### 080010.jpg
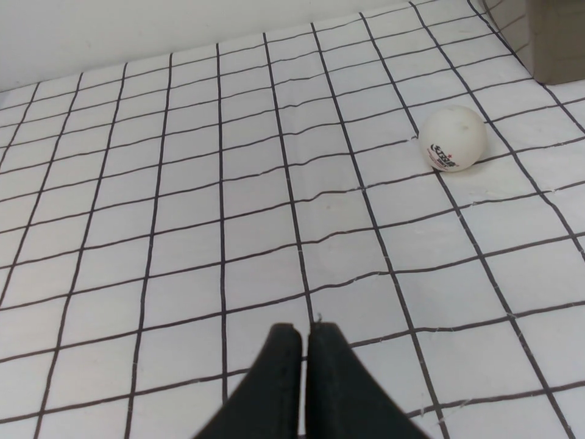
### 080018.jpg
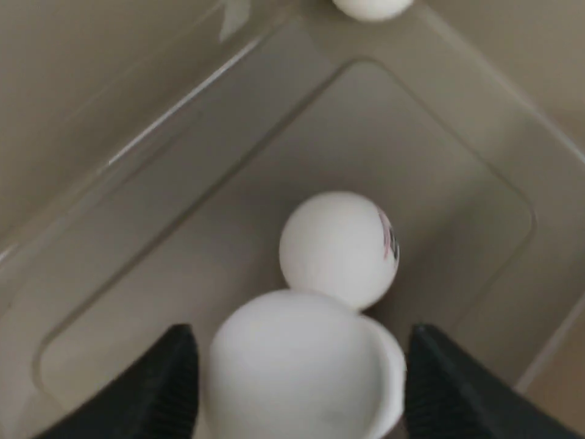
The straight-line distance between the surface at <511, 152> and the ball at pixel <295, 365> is 16 centimeters.
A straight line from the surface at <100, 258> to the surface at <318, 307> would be 11 centimeters long.
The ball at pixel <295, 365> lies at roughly 10 centimeters from the camera.
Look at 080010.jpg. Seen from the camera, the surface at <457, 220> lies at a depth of 31 centimeters.
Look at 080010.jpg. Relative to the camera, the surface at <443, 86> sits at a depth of 42 centimeters.
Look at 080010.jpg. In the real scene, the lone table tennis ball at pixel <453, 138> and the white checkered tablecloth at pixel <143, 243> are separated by 20 centimeters, point to point.
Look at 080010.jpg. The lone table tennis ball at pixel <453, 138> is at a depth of 32 centimeters.
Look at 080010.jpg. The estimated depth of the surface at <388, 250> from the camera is 31 centimeters.
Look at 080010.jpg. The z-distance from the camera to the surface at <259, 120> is 43 centimeters.
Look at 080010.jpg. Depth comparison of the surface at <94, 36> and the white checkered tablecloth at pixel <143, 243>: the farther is the surface at <94, 36>.
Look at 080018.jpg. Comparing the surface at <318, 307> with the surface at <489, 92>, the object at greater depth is the surface at <489, 92>.
